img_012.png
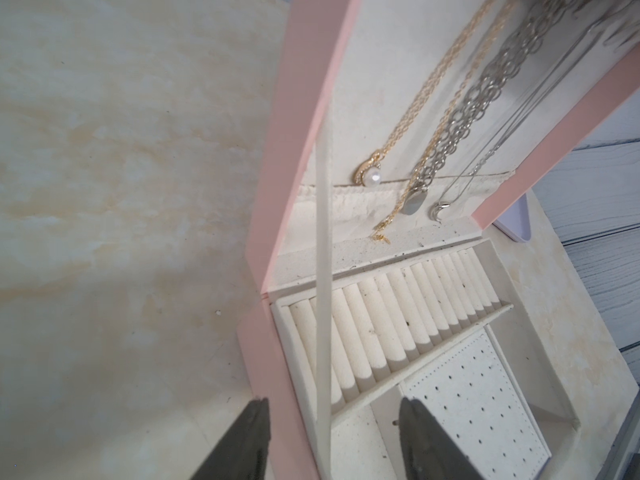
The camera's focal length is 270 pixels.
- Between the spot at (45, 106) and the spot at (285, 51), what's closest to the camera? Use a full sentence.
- Looking at the spot at (45, 106) and the spot at (285, 51), the camera sits closer to the spot at (285, 51).
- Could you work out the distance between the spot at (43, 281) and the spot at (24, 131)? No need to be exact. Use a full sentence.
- Going straight from the spot at (43, 281) to the spot at (24, 131) covers 4 in.
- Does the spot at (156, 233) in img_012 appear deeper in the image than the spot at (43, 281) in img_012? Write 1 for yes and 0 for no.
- 1
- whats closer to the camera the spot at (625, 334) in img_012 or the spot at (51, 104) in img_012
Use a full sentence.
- Between the spot at (625, 334) in img_012 and the spot at (51, 104) in img_012, the one that comes first in depth is the spot at (51, 104) in img_012.
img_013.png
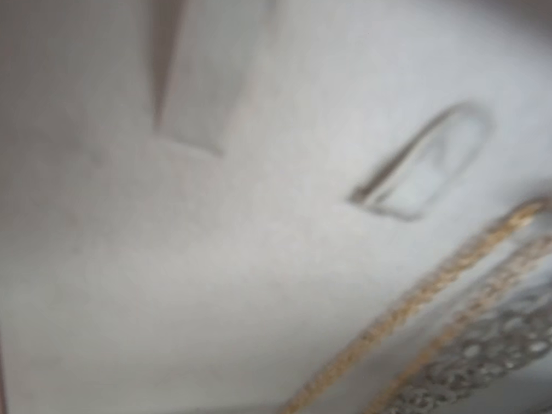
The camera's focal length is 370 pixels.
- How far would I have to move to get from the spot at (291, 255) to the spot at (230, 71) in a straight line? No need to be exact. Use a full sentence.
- The spot at (230, 71) lies at a distance from the spot at (291, 255) of about 1 in.
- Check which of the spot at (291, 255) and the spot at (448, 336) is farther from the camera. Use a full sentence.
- Of the spot at (291, 255) and the spot at (448, 336), the one farther from the camera is the spot at (448, 336).
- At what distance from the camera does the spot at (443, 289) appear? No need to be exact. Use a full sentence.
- Measured from the camera, the spot at (443, 289) is 3 in away.
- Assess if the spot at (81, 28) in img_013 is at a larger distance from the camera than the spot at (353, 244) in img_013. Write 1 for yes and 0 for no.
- 0
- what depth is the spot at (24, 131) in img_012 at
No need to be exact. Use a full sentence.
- The image puts the spot at (24, 131) in img_012 at a depth of 7 in.
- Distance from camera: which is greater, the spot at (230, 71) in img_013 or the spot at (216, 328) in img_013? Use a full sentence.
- Out of the spot at (230, 71) in img_013 and the spot at (216, 328) in img_013, the one further from the camera is the spot at (216, 328) in img_013.
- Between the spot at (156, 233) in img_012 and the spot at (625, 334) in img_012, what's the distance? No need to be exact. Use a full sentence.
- The direct distance between the spot at (156, 233) in img_012 and the spot at (625, 334) in img_012 works out to 33 in.
